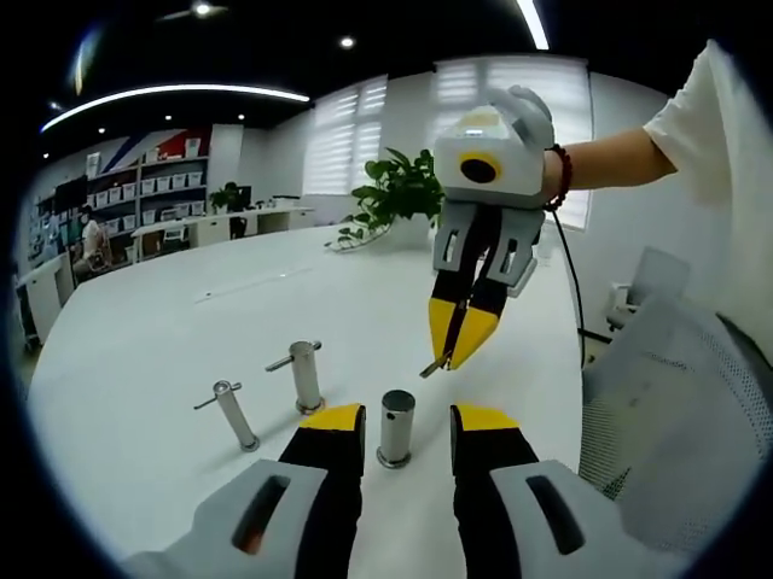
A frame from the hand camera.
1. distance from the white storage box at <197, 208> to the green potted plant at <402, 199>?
Estimated: 486.8cm.
